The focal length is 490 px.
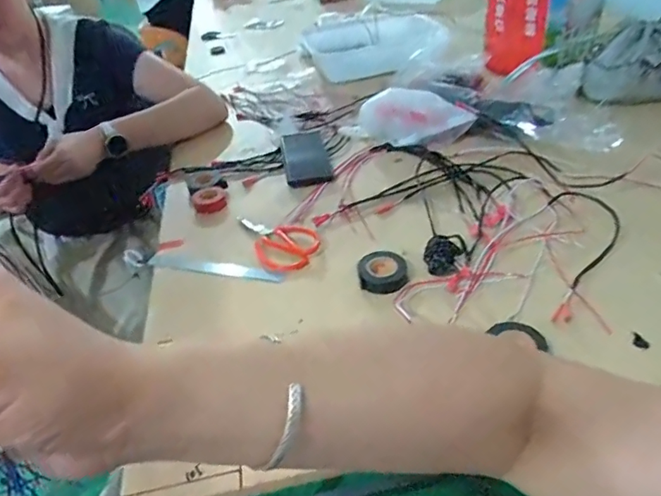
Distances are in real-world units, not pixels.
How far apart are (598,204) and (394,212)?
278 mm

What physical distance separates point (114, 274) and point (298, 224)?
21.41 inches

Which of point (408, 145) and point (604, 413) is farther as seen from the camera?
point (408, 145)

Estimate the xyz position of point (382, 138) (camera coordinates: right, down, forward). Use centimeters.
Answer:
(9.0, -19.0, 85.9)

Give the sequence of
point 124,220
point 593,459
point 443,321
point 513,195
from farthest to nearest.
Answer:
1. point 124,220
2. point 513,195
3. point 443,321
4. point 593,459

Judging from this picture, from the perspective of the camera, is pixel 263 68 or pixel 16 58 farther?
pixel 263 68

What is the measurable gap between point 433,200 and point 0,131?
0.919 metres

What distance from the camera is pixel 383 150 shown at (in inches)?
34.37

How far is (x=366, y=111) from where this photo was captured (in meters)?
0.844

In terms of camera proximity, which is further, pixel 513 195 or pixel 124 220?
pixel 124 220

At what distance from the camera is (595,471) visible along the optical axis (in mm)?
239

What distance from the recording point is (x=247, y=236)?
0.704 metres

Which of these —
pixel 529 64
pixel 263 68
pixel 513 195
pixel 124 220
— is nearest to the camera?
pixel 513 195

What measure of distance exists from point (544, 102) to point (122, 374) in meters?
0.962

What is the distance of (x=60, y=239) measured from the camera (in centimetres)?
100.2

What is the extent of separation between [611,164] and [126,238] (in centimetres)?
92.6

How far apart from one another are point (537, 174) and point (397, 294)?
327 mm

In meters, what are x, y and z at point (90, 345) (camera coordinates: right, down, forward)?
(-0.090, 0.036, 0.183)

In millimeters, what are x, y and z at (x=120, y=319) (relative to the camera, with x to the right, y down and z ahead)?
(-427, 145, 1002)

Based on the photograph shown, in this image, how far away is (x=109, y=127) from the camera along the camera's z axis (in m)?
0.885

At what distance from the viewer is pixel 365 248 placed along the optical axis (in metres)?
0.654

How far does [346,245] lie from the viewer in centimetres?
66.3

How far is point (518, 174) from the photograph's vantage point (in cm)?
75.0
